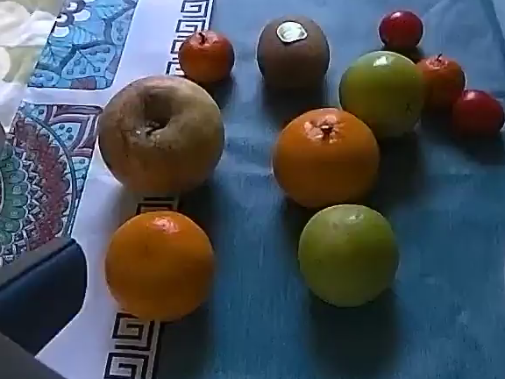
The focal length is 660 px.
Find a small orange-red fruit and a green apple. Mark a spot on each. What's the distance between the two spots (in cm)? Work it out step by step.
Small orange-red fruit: at (441, 82), depth ≈ 42.9 cm
Green apple: at (346, 256), depth ≈ 32.1 cm
Gap in the image plane ≈ 11.4 cm
Depth gap = 42.9 - 32.1 = 10.8 cm
Straight-line distance = √(gap in the image plane² + depth gap²) = √(11.4² + 10.8²) = 15.7 cm
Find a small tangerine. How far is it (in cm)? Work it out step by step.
Pixel: (208, 58)
Edge pixels: (178, 59), (234, 59)
Apparent size = 234 - 178 = 56 px
True size ≈ 3.9 cm
Depth = focal length × true size / apparent size = 660 × 3.9 / 56 = 46.0 cm
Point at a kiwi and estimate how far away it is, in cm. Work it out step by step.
Pixel: (295, 54)
Edge pixels: (257, 57), (330, 57)
Apparent size = 330 - 257 = 73 px
True size ≈ 4.9 cm
Depth = focal length × true size / apparent size = 660 × 4.9 / 73 = 44.3 cm
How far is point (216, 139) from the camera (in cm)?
37.4
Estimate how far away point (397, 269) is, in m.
0.336
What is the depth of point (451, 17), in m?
0.512
